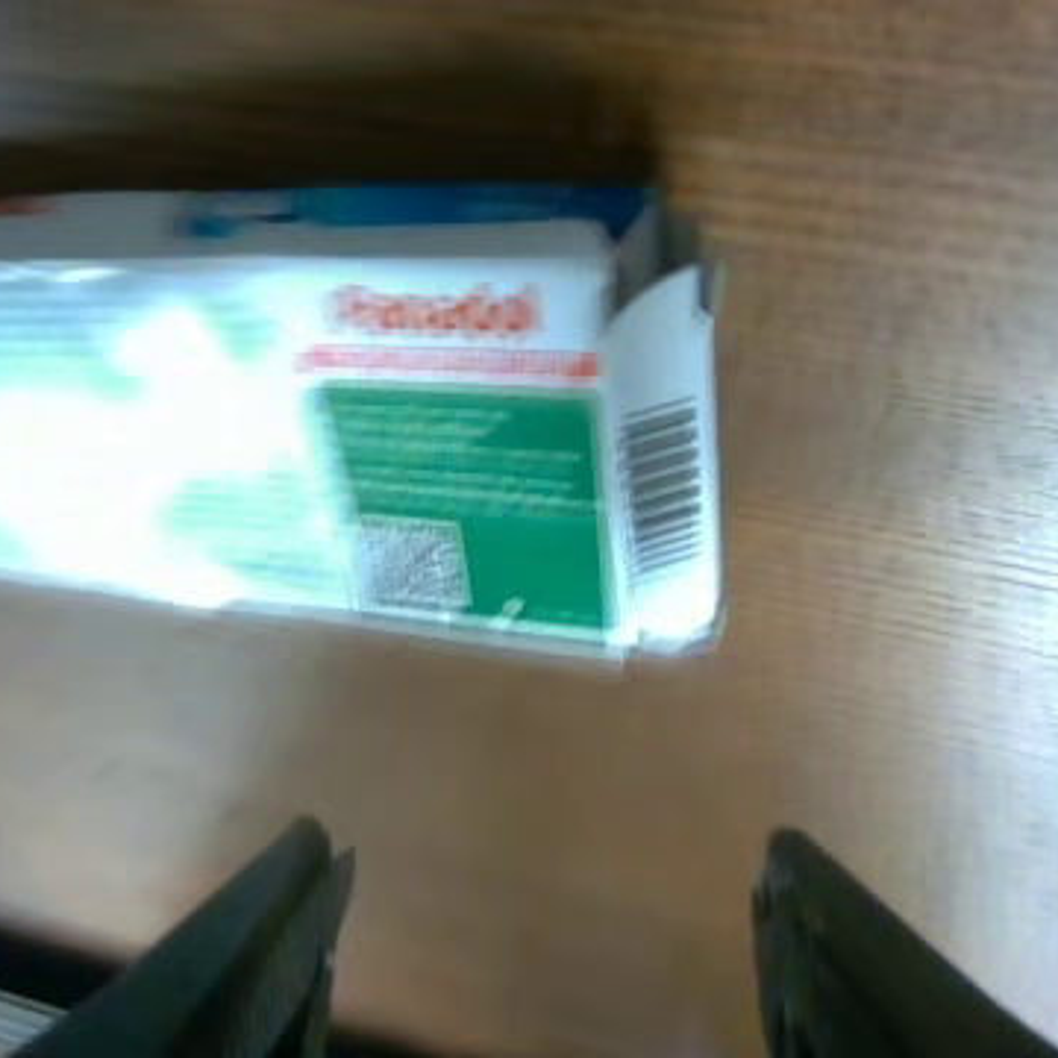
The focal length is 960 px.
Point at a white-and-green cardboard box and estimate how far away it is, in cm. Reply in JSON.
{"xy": [318, 401], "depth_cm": 9.8}
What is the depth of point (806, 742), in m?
0.15
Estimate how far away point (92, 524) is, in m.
0.12
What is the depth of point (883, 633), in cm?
13.3
